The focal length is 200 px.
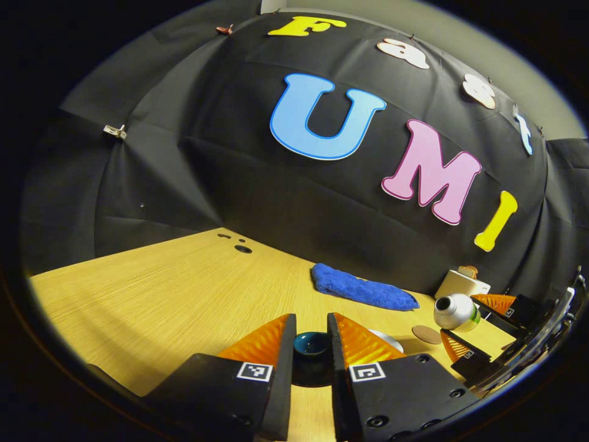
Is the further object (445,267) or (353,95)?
(445,267)

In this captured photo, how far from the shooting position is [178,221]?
1.955 feet

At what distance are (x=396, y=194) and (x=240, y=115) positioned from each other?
0.573 meters

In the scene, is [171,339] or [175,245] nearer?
[171,339]

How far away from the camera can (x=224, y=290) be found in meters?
0.296

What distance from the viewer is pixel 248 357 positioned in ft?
0.234

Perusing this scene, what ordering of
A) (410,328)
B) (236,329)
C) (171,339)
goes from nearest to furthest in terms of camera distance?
(171,339) < (236,329) < (410,328)

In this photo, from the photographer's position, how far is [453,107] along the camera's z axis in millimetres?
444

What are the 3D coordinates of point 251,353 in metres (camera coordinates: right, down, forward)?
(-0.023, 0.074, 0.075)

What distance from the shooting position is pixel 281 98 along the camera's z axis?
1.678 feet

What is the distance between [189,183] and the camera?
0.586 m

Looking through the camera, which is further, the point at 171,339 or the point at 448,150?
the point at 448,150

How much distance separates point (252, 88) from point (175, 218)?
55.9cm

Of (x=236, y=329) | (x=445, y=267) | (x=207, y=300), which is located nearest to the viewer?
(x=236, y=329)

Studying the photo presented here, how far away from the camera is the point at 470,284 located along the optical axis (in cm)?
44.2

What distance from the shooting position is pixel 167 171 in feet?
1.741

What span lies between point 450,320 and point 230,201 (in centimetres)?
66.3

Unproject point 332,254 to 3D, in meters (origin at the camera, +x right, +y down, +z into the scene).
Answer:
(0.125, 0.127, 0.636)

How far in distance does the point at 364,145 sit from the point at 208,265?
1.836ft

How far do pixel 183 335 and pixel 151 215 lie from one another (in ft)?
1.789

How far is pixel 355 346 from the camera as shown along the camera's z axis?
0.081m

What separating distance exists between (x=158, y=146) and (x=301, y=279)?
64.7 centimetres

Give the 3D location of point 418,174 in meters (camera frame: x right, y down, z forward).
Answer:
(0.393, -0.176, 0.521)
